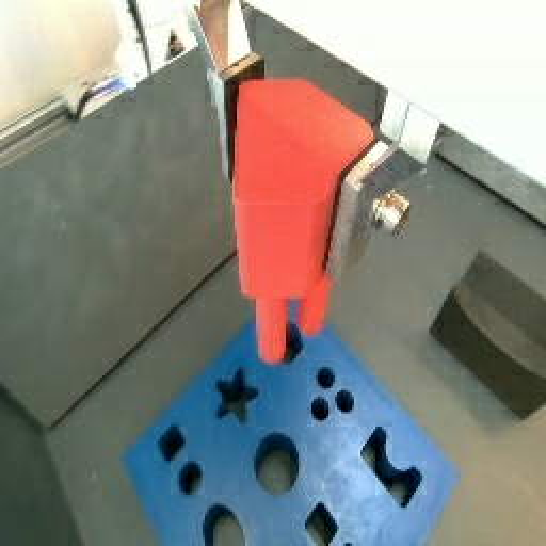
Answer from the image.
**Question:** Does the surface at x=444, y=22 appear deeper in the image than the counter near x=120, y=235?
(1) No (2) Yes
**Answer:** 1

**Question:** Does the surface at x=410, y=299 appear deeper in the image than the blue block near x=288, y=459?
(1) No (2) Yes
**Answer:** 2

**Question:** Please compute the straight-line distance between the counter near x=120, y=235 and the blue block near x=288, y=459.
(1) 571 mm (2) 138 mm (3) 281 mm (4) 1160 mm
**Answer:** 3

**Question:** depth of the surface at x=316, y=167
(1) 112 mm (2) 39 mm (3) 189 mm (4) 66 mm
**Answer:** 1

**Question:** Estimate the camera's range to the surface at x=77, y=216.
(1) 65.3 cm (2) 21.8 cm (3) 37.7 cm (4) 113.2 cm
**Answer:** 3

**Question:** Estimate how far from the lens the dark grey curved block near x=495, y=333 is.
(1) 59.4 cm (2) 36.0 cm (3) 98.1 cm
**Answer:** 2

